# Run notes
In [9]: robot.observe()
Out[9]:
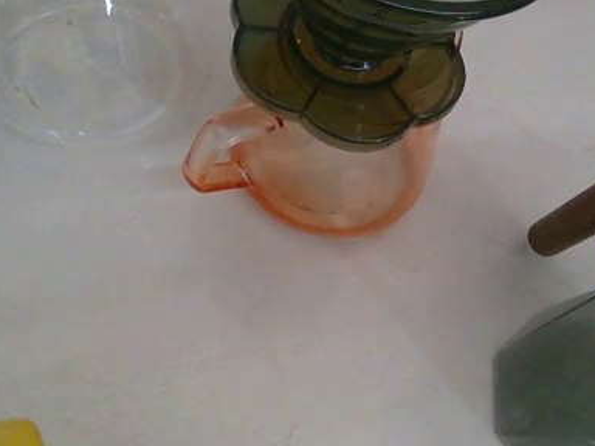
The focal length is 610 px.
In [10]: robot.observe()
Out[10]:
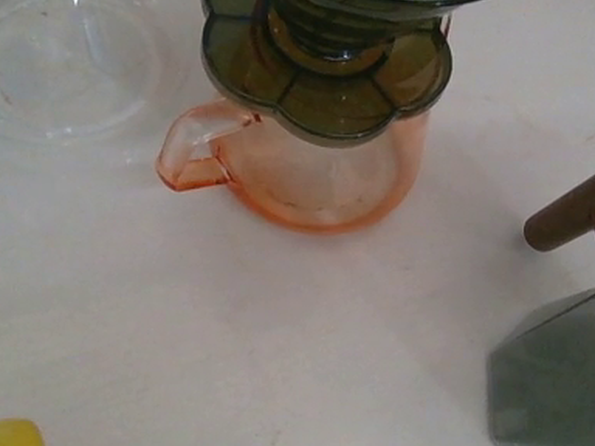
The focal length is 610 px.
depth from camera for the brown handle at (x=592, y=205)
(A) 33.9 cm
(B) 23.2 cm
B
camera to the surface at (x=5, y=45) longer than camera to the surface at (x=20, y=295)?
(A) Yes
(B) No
A
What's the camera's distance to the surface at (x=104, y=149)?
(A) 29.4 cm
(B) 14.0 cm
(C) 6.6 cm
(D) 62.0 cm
A
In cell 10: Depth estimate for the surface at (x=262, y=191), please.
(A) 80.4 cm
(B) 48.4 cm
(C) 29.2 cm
C
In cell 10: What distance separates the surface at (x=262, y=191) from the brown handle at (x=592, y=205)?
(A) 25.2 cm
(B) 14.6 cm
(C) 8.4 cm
B
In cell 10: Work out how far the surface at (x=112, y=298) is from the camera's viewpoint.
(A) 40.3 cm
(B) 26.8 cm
B
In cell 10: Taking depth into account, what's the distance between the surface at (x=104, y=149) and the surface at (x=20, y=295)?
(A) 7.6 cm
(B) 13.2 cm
A
